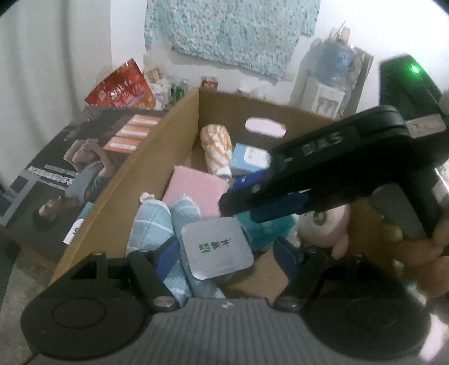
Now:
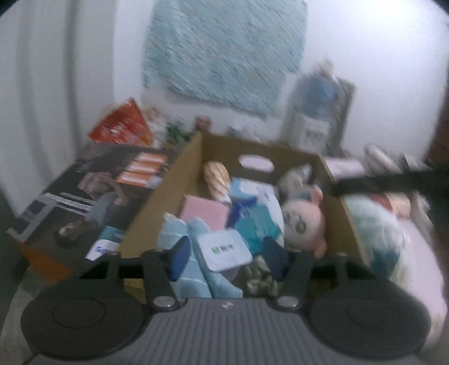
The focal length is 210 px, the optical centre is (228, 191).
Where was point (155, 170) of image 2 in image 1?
[147, 133]
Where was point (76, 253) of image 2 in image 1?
[53, 236]
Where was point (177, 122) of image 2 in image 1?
[181, 83]
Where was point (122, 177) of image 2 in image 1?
[110, 144]
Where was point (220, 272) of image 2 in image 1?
[208, 279]
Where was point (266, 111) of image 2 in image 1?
[277, 75]
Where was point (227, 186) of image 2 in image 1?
[228, 155]
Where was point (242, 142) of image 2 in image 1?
[248, 101]
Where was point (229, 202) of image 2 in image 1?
[229, 175]
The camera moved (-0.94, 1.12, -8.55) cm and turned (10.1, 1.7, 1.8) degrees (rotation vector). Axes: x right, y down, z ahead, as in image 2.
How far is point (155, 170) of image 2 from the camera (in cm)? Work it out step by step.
Same point in image 1: (147, 133)
Lens distortion: too large to triangulate
Depth by eye ~ 60.3 cm
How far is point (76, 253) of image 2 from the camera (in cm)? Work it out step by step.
Same point in image 1: (53, 236)
Lens distortion: too large to triangulate
Depth by eye ~ 33.5 cm
